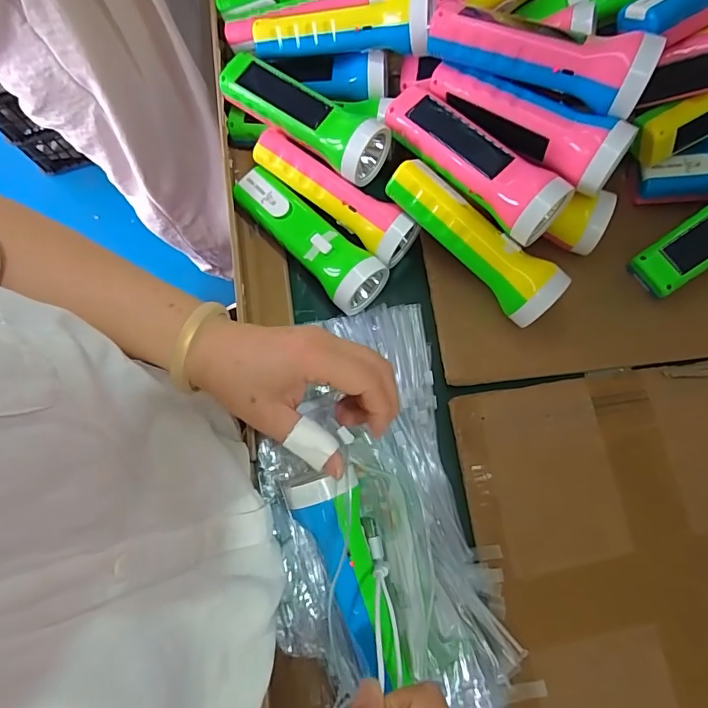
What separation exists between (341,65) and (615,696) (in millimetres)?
559

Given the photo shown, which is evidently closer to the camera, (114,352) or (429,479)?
(114,352)

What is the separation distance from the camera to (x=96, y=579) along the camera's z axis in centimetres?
20.2

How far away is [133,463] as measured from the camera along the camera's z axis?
0.895ft

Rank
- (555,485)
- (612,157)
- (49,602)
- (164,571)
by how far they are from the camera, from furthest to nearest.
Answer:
(555,485) > (612,157) > (164,571) > (49,602)

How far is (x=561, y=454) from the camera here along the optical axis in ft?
1.225

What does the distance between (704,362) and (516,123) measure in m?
0.257

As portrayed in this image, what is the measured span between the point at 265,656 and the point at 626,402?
335 mm

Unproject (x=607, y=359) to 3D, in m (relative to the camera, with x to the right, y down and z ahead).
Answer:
(0.216, 0.005, 0.394)

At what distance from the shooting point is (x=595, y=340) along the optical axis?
15.55 inches

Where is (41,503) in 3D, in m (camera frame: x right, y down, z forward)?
(-0.130, 0.062, 0.192)

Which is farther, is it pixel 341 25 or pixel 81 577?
pixel 341 25

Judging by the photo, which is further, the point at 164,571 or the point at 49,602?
the point at 164,571

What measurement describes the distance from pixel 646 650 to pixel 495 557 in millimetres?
126

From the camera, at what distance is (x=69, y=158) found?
3.992ft

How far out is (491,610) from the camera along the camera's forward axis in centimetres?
34.2

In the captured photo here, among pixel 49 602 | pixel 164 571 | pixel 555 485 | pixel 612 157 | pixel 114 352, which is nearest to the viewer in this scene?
pixel 49 602

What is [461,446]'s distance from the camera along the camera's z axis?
1.237 feet

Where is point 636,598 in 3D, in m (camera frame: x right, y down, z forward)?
(0.212, 0.184, 0.347)

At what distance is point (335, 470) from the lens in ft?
0.938

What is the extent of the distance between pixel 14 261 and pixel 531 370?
1.254 feet

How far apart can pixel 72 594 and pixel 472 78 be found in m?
0.418

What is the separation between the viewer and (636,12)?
33.3 cm
